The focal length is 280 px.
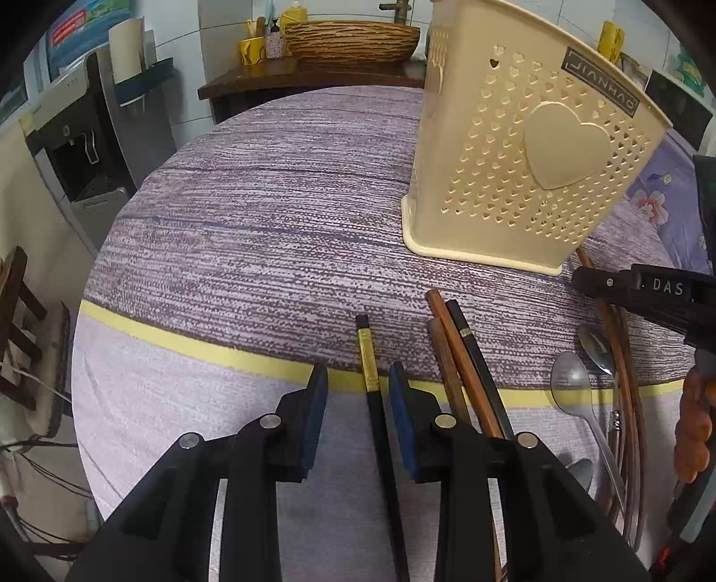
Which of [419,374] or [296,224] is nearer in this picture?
[419,374]

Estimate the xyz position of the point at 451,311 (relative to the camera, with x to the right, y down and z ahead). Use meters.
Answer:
(0.051, 0.006, 0.145)

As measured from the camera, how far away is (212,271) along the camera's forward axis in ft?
0.511

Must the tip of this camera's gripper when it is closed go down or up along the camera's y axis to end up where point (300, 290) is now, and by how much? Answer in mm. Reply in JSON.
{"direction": "up", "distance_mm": 41}

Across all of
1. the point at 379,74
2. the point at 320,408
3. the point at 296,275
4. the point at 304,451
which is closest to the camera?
the point at 304,451

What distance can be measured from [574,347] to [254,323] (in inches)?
8.06

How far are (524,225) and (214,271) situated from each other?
0.194 metres

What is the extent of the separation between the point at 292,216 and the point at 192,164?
156mm

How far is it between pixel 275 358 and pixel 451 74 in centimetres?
15.3

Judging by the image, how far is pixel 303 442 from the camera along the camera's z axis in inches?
2.77

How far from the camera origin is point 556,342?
14.4cm

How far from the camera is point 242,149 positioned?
23.5cm

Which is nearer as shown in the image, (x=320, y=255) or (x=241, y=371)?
(x=241, y=371)

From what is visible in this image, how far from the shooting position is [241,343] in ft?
0.438

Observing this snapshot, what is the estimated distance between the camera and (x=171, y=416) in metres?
0.108

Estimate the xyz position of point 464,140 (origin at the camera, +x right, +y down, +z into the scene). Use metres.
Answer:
(0.048, -0.072, 0.102)

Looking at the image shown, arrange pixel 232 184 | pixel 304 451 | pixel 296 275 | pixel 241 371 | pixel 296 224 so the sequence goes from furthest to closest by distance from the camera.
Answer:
pixel 232 184 > pixel 296 224 > pixel 296 275 > pixel 241 371 > pixel 304 451

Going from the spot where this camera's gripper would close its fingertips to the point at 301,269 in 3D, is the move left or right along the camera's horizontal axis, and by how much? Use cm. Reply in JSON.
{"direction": "left", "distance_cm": 3.3}

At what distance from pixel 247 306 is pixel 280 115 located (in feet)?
0.934

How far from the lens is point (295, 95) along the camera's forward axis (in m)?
0.338

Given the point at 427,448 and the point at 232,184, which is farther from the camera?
the point at 232,184

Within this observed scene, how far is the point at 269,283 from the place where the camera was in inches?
6.05

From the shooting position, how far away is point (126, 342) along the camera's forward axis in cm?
12.5

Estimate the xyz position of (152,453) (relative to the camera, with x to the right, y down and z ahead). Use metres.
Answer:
(-0.107, 0.080, 0.096)

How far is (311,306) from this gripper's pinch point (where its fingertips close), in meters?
0.044

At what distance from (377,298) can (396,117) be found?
0.914 feet

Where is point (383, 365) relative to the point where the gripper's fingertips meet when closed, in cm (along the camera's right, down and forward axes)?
(1.3, -0.2, 0.3)
